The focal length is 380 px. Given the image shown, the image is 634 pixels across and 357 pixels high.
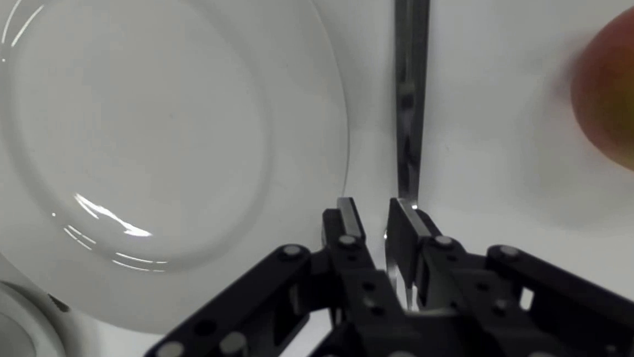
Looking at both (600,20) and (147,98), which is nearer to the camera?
(600,20)

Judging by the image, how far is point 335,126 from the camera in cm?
19.3

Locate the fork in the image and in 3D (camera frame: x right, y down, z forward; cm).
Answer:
[411, 73], at (4.6, -5.1, 18.6)

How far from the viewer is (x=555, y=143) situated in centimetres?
19.0

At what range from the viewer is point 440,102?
19.3 cm

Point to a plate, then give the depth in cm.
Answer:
(138, 118), 21.8 cm

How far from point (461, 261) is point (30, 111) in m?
0.256

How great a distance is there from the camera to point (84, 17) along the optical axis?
20.3 cm

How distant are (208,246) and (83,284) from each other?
0.316 feet

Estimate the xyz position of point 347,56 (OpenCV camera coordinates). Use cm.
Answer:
(1.5, -6.1, 18.9)

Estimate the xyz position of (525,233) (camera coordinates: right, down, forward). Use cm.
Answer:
(11.0, 2.9, 20.6)

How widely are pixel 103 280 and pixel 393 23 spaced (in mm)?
240

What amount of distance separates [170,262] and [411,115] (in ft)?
0.576

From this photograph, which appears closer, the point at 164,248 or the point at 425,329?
the point at 425,329

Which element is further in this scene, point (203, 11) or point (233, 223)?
point (233, 223)

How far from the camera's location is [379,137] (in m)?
0.200

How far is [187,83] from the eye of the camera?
0.206m

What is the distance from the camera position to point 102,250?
0.805 ft

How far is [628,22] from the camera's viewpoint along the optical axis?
5.31 inches
